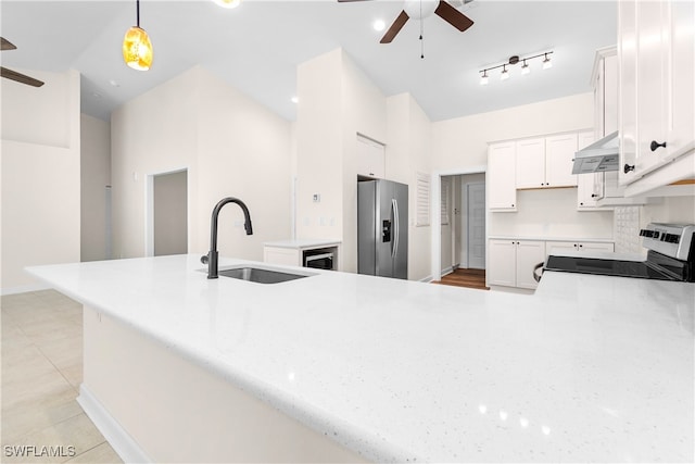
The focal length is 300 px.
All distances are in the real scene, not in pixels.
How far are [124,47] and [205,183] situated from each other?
3.01 metres

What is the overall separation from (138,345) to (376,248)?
9.55 ft

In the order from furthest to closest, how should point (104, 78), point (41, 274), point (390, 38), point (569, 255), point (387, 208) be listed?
point (104, 78)
point (387, 208)
point (390, 38)
point (569, 255)
point (41, 274)

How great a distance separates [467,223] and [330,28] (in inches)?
202

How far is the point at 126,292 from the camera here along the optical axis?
1.12 meters

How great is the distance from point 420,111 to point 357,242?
2639mm

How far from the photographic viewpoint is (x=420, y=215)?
16.7 ft

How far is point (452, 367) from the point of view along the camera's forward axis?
0.55 m

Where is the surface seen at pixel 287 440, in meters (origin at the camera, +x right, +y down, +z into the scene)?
(-0.15, 0.52, 0.76)

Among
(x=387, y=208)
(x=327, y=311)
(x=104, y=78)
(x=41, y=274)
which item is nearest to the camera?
(x=327, y=311)

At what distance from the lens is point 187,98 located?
4699 mm

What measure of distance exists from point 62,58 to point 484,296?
21.6 feet

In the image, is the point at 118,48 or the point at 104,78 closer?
the point at 118,48

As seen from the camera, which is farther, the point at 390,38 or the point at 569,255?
the point at 390,38

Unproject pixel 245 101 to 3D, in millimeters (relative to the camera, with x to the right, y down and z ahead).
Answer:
(-1794, -2303, 5348)

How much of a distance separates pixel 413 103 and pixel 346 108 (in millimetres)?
1517

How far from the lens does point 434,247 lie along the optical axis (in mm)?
5512

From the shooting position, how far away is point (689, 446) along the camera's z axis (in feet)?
1.13

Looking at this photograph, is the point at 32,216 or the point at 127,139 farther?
the point at 127,139

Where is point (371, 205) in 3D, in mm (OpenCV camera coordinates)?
(320, -341, 3963)

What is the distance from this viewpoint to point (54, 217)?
16.0ft

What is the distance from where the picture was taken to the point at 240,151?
5.25 meters

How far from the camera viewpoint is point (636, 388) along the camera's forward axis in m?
0.48
